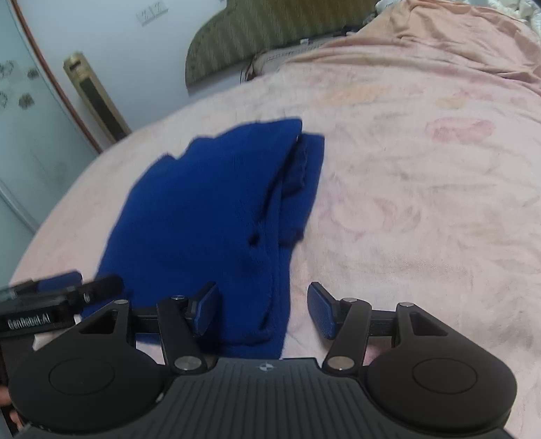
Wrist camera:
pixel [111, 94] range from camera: 122.4 cm
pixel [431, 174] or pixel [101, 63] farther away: Pixel [101, 63]
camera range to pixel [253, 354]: 12.3 cm
